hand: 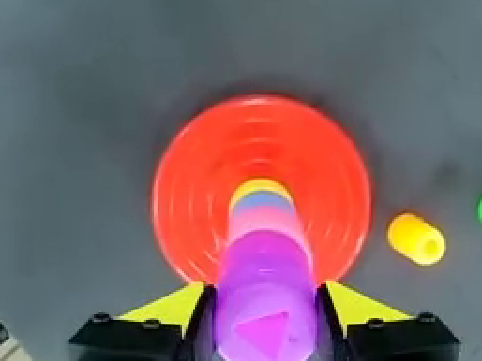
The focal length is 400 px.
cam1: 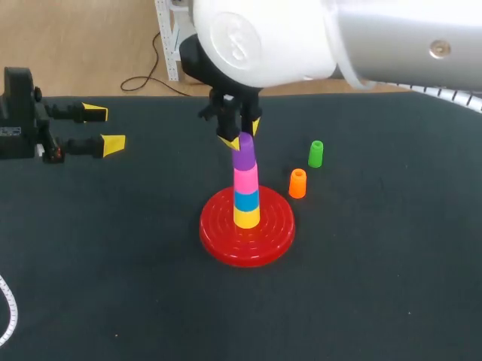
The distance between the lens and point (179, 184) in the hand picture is 29.6 cm.
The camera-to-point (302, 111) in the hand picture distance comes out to 28.5 cm.
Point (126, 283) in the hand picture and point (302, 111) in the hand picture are 20.9 cm apart.
